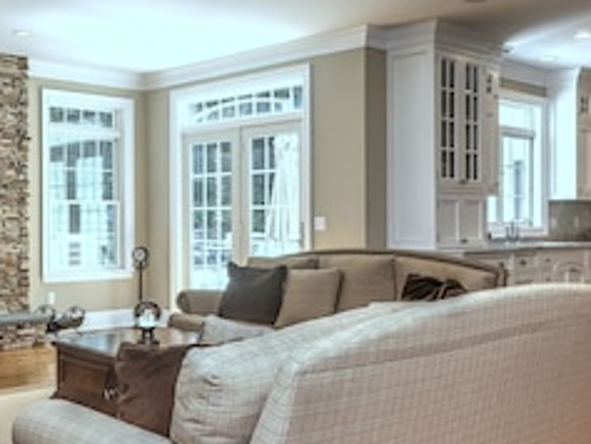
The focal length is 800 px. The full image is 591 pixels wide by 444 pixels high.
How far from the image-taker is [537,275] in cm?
772

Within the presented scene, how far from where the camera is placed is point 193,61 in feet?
25.1

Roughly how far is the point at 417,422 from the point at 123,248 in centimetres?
663

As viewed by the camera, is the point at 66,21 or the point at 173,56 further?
the point at 173,56

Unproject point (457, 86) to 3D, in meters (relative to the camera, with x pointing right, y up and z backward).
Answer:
(1.24, 1.07, -6.80)

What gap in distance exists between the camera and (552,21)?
6590 millimetres

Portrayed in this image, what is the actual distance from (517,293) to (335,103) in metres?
4.72

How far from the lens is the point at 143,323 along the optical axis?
395cm

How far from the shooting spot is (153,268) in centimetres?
823

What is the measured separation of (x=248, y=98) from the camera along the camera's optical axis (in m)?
7.57

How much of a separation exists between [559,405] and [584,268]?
638 cm

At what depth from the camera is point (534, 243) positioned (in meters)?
8.40

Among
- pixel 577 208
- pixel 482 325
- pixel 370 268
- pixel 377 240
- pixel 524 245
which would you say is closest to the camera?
pixel 482 325

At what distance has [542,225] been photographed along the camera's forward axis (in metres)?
8.75

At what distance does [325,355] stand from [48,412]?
83cm

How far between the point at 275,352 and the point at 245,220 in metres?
5.85

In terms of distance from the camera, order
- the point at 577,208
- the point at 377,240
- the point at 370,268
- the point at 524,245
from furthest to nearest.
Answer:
1. the point at 577,208
2. the point at 524,245
3. the point at 377,240
4. the point at 370,268

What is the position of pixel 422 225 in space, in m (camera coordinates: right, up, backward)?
(0.95, -0.04, -6.58)

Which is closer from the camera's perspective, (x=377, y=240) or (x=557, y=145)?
(x=377, y=240)

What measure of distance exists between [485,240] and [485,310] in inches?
208

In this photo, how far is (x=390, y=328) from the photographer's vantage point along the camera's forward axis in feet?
5.74

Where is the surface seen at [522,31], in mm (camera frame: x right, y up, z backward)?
(1735, 1497, -6849)

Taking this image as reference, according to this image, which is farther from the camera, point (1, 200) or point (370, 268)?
point (1, 200)
